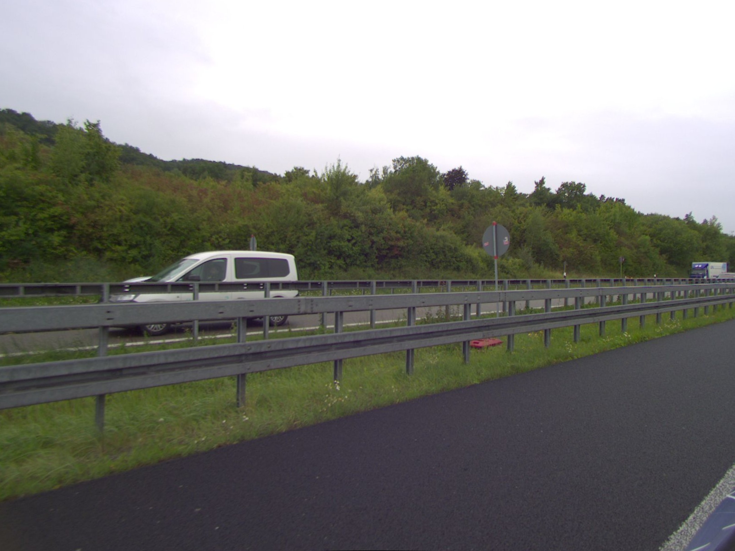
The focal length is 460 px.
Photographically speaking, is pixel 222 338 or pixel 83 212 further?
pixel 83 212

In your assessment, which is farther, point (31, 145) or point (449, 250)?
point (449, 250)

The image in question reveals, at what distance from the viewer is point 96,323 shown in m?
3.98

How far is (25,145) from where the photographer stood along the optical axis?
20.3m

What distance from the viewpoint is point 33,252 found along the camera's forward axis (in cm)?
1777

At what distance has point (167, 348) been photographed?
24.3 ft

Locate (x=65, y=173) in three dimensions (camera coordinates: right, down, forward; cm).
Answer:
(-1287, -421, 1967)

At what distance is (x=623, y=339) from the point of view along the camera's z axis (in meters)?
9.89

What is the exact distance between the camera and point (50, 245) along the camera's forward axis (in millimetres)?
18315

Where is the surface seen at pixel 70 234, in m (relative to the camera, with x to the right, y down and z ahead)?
(-11.88, -1.59, 18.50)

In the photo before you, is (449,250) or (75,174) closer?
(75,174)

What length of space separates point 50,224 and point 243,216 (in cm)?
846

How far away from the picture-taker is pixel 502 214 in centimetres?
6286

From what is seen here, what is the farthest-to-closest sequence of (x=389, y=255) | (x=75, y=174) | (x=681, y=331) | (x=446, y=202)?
(x=446, y=202) > (x=389, y=255) > (x=75, y=174) > (x=681, y=331)

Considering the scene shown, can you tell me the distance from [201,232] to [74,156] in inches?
231

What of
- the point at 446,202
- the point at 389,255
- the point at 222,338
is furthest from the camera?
the point at 446,202

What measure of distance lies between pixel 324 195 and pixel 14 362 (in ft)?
74.6

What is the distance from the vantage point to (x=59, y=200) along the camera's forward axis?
18295mm

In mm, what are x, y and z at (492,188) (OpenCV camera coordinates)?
(21454, -14280, 77373)

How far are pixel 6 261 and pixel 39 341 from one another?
1390 cm

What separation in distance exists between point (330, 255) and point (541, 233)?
158ft

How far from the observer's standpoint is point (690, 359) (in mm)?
7814

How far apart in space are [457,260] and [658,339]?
23379 millimetres
